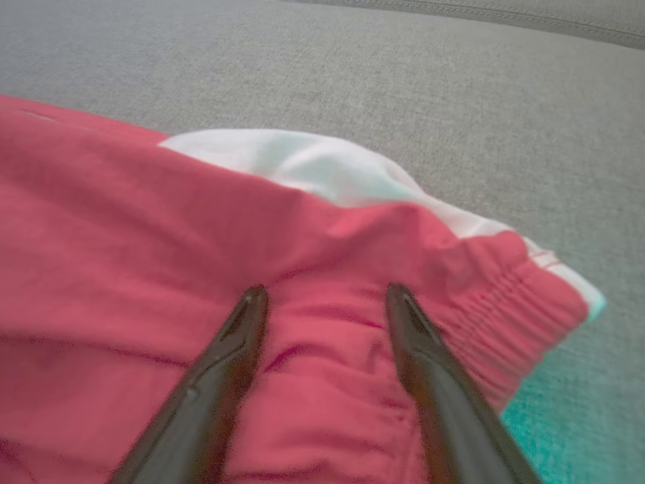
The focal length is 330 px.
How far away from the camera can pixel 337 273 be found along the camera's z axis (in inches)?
4.07

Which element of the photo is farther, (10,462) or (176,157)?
(176,157)

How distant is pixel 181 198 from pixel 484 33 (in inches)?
9.07

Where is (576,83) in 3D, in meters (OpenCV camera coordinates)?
(0.135, -0.084, 0.178)

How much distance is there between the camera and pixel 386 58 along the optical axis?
0.621 ft

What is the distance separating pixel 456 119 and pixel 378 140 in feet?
0.129

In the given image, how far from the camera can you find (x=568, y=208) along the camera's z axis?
0.121 meters

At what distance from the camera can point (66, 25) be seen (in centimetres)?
24.4

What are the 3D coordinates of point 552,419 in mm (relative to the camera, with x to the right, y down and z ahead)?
(60, 46, 81)

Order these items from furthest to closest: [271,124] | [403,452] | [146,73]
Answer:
[146,73]
[271,124]
[403,452]

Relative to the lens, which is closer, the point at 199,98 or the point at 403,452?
the point at 403,452

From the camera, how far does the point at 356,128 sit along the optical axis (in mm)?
148

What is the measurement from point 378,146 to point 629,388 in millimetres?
114

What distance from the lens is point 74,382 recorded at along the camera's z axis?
0.085 m

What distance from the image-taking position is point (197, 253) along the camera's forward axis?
0.346ft

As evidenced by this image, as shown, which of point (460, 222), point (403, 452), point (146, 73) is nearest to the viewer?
point (403, 452)

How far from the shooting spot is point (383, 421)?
0.254ft

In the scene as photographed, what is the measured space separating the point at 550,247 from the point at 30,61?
0.973 feet

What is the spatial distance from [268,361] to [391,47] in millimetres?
192

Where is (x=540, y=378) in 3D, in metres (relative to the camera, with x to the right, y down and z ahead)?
(0.059, 0.037, 0.086)

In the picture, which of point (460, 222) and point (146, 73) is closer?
point (460, 222)

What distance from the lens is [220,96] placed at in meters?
0.166

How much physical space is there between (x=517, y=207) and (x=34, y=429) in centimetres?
16.2
